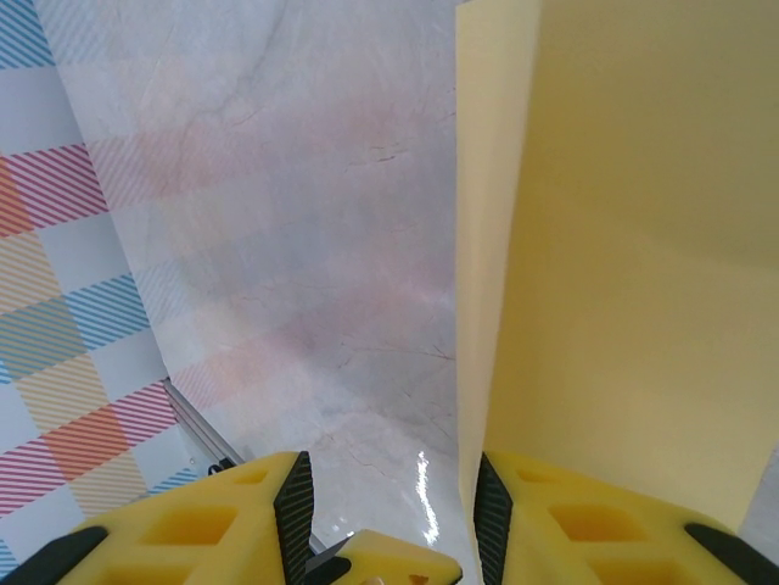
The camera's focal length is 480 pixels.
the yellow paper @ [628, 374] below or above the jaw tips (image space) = Above
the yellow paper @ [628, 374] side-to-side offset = Right by 6.7 cm
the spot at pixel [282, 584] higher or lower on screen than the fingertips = Lower
